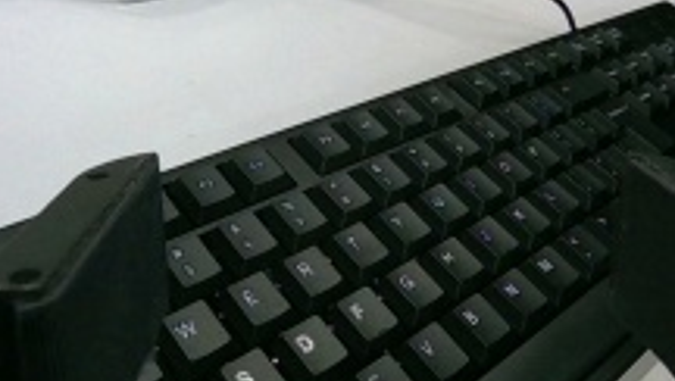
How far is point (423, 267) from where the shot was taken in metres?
0.210

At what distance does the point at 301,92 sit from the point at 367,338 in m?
0.137

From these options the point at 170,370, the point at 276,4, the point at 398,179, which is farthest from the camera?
the point at 276,4

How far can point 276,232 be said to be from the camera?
203mm

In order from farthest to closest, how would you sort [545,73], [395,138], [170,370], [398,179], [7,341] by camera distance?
[545,73]
[395,138]
[398,179]
[170,370]
[7,341]

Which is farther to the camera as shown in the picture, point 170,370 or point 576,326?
point 576,326

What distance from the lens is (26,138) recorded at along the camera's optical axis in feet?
0.762

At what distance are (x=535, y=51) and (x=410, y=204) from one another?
0.135 meters

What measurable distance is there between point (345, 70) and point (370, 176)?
9.7 centimetres

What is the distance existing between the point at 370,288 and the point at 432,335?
2.1 centimetres

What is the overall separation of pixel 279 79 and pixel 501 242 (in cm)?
12.4

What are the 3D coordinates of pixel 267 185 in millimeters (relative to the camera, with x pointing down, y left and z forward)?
(-2, 22, 212)

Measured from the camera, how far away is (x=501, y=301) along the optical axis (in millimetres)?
205

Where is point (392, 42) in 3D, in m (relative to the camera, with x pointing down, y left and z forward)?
(-0.075, -0.027, 0.337)

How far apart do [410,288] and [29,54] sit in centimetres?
17.8

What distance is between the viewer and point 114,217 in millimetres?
86

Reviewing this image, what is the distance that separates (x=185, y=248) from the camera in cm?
18.7

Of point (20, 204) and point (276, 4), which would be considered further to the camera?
point (276, 4)

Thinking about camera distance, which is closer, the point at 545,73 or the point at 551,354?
the point at 551,354

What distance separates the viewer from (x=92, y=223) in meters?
0.083

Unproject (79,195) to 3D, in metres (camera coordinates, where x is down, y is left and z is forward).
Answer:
(0.001, 0.034, 0.090)

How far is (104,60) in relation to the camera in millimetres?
273

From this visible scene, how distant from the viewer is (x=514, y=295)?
20.6 cm
